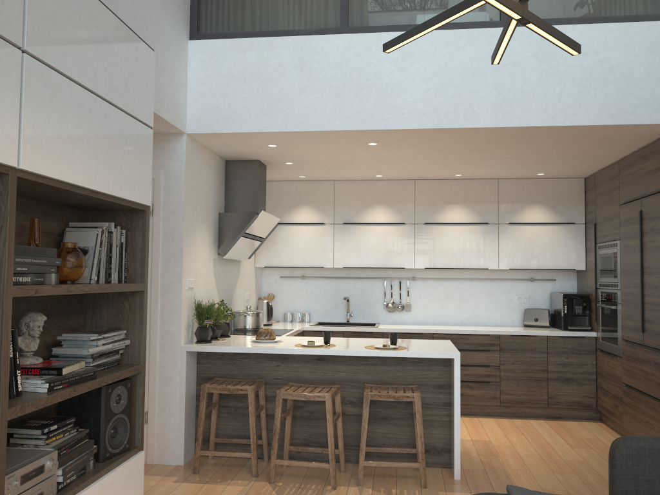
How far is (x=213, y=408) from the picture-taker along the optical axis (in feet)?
13.6

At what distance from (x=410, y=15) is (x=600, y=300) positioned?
3213mm

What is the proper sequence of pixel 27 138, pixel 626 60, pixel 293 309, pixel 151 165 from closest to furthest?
pixel 27 138 < pixel 151 165 < pixel 626 60 < pixel 293 309

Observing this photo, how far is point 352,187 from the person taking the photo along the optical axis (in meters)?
6.14

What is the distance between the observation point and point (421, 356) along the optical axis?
3920 millimetres

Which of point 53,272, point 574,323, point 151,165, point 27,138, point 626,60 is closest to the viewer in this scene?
point 27,138

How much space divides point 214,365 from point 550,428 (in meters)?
3.11

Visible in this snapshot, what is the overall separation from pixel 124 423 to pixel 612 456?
2.22m

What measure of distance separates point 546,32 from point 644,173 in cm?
351

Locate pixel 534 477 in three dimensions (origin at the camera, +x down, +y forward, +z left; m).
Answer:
(1.57, 3.90, -1.40)

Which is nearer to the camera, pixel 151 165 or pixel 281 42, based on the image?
pixel 151 165

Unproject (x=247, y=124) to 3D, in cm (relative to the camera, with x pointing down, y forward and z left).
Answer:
(-90, 416, 60)

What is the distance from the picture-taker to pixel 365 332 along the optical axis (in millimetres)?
5766

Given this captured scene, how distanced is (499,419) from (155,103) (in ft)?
13.8

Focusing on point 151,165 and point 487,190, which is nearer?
point 151,165

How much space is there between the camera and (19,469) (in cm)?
190

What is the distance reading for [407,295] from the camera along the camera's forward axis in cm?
633

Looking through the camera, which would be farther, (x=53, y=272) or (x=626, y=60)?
(x=626, y=60)

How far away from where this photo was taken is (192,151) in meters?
4.34

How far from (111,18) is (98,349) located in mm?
1422

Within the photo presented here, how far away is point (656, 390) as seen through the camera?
13.8 ft

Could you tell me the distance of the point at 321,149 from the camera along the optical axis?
4701 millimetres

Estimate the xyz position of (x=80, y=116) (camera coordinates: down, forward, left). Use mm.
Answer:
(-504, 2196, 960)
